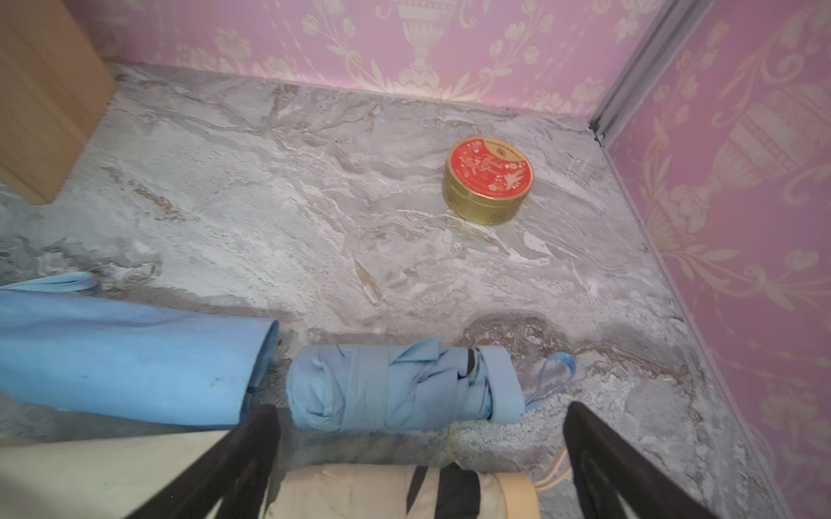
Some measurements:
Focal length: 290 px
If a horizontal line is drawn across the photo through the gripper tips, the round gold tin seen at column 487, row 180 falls above it.
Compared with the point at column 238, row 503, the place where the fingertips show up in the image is higher.
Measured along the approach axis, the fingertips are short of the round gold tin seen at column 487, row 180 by 24.9 centimetres.
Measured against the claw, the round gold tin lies right.
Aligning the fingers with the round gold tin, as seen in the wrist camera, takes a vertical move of 1.5 centimetres up.
